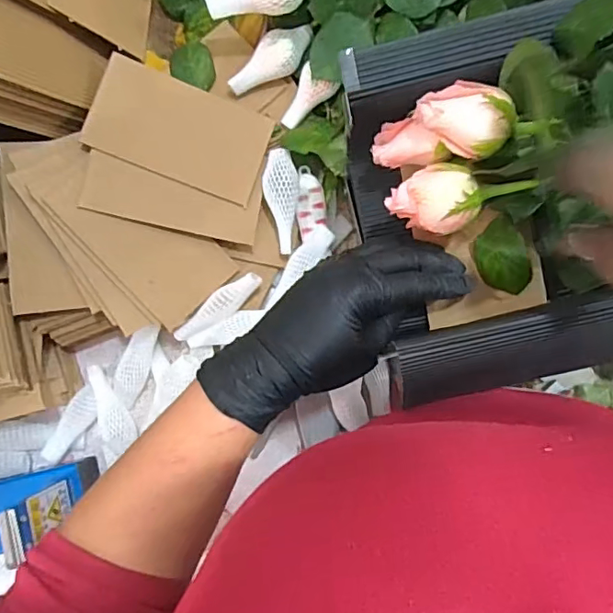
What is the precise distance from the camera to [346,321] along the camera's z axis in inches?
12.11

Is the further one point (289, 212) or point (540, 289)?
point (289, 212)

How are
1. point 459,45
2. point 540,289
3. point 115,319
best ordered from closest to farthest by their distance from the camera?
point 459,45
point 540,289
point 115,319

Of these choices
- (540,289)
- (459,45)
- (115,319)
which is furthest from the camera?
(115,319)

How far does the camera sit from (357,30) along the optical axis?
429 millimetres

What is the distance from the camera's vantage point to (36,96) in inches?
16.79

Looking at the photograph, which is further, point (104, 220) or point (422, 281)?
point (104, 220)

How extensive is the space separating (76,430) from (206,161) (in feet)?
0.884

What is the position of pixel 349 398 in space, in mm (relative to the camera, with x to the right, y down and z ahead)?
(36, 76, 444)

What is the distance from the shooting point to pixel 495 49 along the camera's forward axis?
0.977ft

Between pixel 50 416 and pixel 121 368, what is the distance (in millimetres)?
84

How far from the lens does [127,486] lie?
11.76 inches

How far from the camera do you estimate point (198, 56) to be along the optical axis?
18.72 inches

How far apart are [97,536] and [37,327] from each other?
23.4 cm

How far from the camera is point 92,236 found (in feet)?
1.436

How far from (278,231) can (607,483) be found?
33.6 centimetres

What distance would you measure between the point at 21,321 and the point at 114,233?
0.107m

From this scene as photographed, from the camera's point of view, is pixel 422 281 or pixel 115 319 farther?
pixel 115 319

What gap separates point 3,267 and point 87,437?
0.174m

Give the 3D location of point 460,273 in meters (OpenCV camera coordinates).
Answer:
(0.099, -0.021, 0.343)

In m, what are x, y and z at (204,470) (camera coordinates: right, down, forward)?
(-0.056, 0.090, 0.297)

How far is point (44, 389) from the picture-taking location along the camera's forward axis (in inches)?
19.45

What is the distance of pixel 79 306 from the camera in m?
0.439
